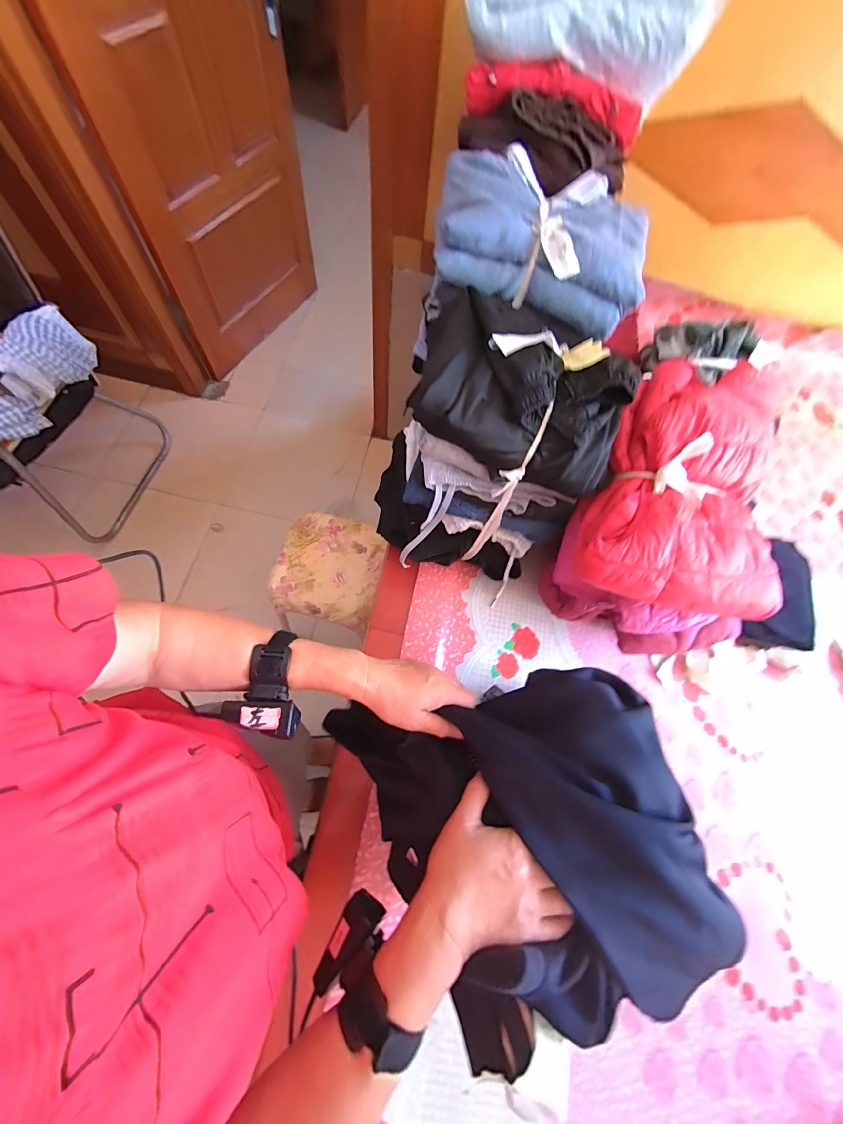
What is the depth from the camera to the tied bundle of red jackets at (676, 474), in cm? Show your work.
Edges: (676, 360), (676, 610)
Physical size across the view ≈ 34.8 cm
Size in the image = 610 − 360 = 250 px
Focal length ≈ 390 px
Depth = focal length × physical size ÷ size in the image = 390 × 34.8 ÷ 250 = 54.3 cm
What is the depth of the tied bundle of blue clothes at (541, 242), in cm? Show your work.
Edges: (438, 207), (644, 284)
Physical size across the view ≈ 32.7 cm
Size in the image = √((644 − 438)² + (284 − 207)²) = 220 px
Depth = focal length × physical size ÷ size in the image = 390 × 32.7 ÷ 220 = 58.0 cm
